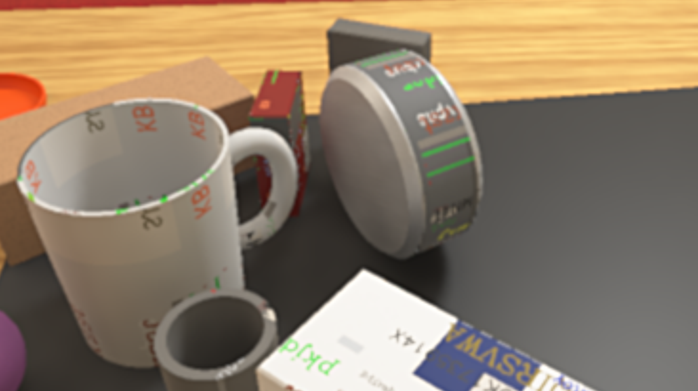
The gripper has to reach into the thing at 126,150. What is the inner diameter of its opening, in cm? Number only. 6.8
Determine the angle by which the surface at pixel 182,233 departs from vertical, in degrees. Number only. 2
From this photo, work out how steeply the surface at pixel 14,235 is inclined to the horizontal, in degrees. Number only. 90
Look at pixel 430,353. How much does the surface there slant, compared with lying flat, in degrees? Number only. 0
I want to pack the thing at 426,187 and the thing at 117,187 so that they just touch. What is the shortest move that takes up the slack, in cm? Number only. 2.4
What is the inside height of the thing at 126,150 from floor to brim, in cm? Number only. 7.2
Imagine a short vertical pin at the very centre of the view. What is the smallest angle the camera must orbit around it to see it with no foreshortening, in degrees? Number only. 39
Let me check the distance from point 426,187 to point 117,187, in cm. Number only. 12.8
